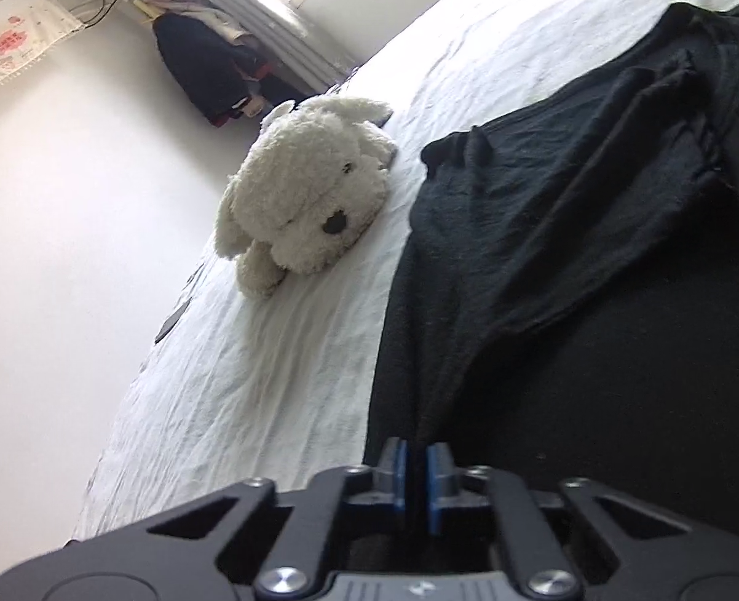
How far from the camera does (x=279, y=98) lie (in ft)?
7.71

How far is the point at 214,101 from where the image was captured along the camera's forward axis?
84.78 inches

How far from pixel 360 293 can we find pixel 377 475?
0.718 ft

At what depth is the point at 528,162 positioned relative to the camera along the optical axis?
21.8 cm

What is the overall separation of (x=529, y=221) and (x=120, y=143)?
225.8 centimetres

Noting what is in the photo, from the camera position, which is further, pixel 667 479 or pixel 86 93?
pixel 86 93

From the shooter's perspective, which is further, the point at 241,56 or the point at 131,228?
the point at 241,56

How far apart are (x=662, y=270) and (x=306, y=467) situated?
201 mm

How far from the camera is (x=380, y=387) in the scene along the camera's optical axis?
0.627 feet

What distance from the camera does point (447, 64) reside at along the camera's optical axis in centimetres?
53.1

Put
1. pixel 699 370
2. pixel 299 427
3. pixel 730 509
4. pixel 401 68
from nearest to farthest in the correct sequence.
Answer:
pixel 730 509
pixel 699 370
pixel 299 427
pixel 401 68

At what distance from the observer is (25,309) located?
1403mm

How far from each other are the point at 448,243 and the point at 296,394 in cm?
15.1

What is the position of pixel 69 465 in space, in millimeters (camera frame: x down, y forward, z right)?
(558, 1323, -1108)

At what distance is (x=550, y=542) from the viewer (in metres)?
0.06

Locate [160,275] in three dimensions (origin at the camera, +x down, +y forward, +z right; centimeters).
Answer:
(-12.3, 184.8, -90.9)

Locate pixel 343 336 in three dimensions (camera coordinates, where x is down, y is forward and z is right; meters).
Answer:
(0.023, 0.298, -0.017)

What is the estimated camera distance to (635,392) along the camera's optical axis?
0.12 m

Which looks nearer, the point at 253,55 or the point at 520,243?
the point at 520,243

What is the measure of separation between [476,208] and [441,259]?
0.112ft

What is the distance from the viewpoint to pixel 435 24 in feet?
2.71

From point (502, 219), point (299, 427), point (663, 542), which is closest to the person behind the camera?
point (663, 542)

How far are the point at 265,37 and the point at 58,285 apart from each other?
1.57m
